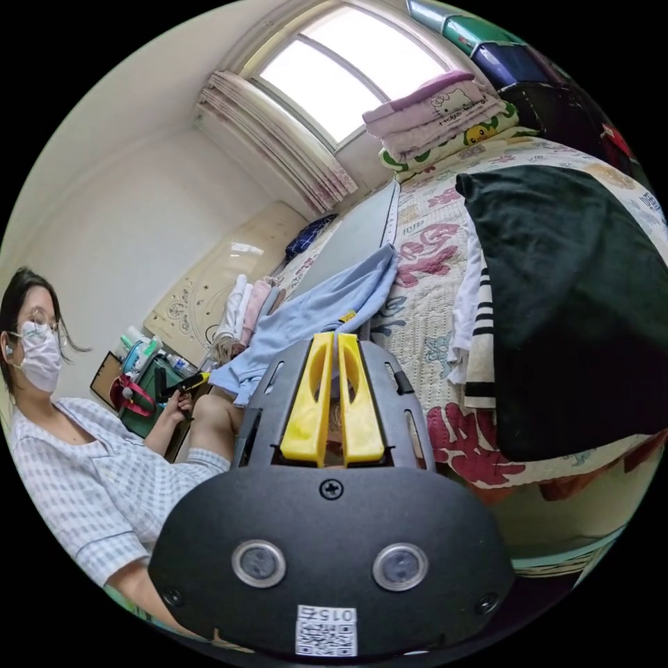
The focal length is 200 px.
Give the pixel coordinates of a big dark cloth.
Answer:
(570, 299)

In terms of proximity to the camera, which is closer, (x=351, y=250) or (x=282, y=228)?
(x=351, y=250)

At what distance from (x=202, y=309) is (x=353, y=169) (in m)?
2.02

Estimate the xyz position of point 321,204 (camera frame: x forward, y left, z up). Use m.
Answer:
(1.994, 0.135, 1.594)

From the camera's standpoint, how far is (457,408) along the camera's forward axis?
19.9 cm

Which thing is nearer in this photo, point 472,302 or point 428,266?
point 472,302

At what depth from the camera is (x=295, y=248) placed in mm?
1814

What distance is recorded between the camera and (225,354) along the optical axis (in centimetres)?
89.9

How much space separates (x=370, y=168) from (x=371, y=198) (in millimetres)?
585

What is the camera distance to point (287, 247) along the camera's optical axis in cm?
192.9

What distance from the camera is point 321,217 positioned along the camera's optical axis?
2.16 meters

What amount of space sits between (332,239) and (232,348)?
2.846ft

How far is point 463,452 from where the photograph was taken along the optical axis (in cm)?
18.0

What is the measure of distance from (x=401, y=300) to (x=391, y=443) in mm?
356

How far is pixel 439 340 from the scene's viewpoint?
0.874 ft

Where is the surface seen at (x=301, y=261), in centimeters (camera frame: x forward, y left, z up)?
(138.8, 23.6, 59.3)

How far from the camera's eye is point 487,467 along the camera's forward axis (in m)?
0.15

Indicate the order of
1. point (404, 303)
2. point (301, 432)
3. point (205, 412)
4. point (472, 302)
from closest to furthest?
point (301, 432)
point (472, 302)
point (404, 303)
point (205, 412)
